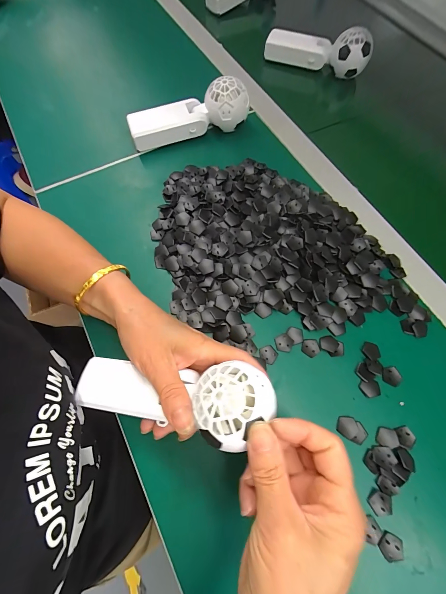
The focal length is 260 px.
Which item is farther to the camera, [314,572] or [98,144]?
[98,144]

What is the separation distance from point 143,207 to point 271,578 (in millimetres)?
360

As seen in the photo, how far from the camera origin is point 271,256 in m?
0.299

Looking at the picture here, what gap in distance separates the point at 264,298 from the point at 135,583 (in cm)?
102.2

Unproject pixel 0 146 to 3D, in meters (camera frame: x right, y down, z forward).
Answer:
(-0.696, -0.471, 0.794)

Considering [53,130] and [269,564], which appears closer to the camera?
[269,564]

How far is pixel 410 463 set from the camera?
234 mm

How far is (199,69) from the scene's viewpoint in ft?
1.862

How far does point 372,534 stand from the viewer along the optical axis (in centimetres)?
21.9

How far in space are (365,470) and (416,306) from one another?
180mm

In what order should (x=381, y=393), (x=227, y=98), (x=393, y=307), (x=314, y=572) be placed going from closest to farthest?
1. (x=314, y=572)
2. (x=381, y=393)
3. (x=393, y=307)
4. (x=227, y=98)

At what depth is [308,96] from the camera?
516 mm

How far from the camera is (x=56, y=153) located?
636 millimetres

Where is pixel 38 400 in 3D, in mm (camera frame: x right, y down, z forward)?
(-119, 67, 165)

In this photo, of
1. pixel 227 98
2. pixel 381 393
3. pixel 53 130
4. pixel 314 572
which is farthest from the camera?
pixel 53 130

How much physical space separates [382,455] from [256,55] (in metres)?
0.915

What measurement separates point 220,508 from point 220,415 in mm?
129

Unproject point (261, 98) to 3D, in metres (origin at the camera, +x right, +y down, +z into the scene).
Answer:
(0.063, -0.324, 0.417)

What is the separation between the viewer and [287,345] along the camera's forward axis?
0.903 ft

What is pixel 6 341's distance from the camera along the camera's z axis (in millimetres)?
166

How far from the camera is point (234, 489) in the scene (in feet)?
0.784

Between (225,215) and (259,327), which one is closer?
(259,327)

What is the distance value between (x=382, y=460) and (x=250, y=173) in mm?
352
